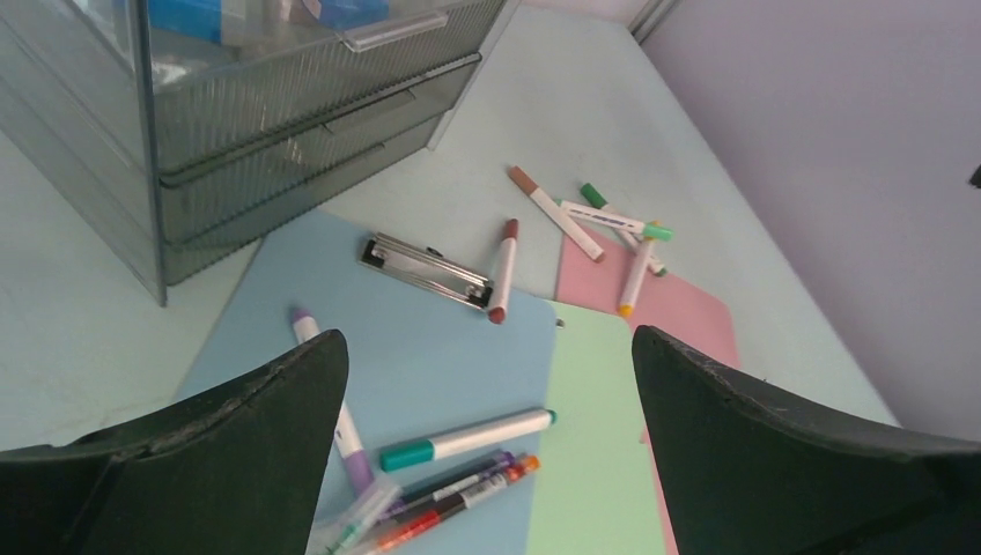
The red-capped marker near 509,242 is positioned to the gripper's right.
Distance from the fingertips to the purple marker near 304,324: 18.9 cm.
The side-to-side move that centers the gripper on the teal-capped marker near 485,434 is 0.3 cm left.
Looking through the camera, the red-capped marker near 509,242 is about 41.2 cm away.
